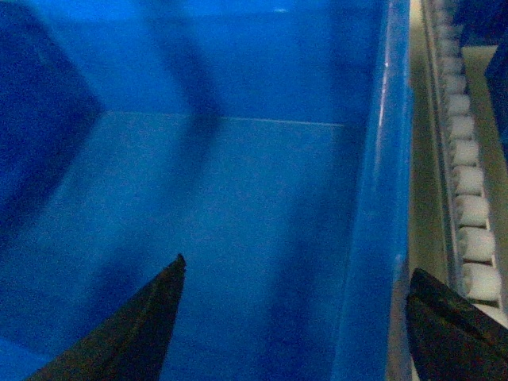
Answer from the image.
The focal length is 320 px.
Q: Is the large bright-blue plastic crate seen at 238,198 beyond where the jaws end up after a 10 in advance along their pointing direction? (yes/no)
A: No
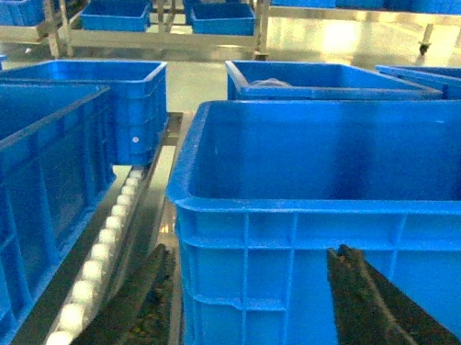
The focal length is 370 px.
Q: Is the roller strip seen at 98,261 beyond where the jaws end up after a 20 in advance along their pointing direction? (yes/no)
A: No
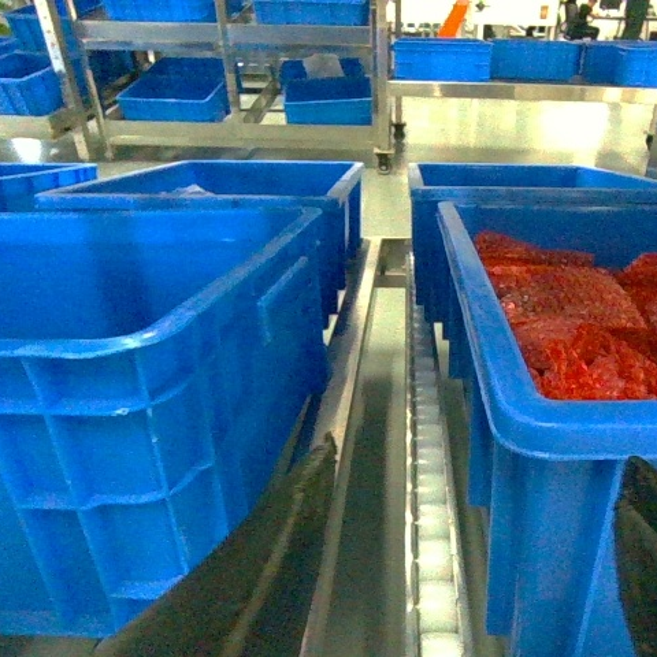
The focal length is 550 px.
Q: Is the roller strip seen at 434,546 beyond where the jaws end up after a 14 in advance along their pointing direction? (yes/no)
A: No
